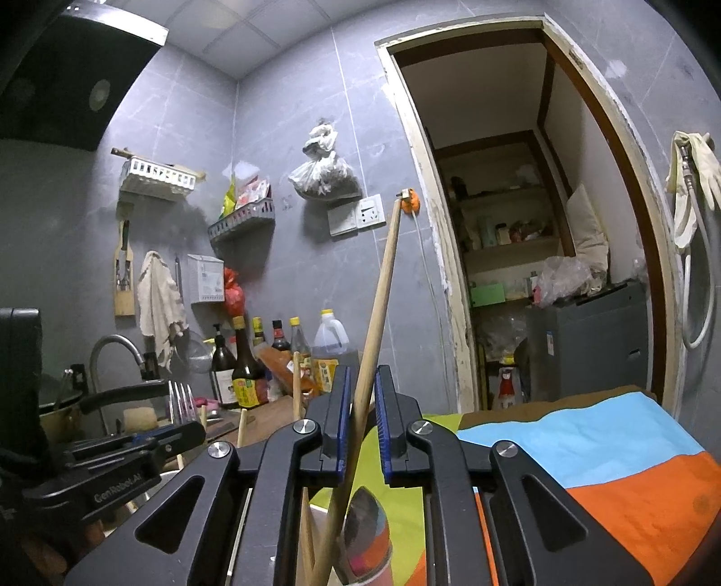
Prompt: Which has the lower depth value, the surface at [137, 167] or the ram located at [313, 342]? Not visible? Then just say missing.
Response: missing

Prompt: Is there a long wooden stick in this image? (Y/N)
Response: Y

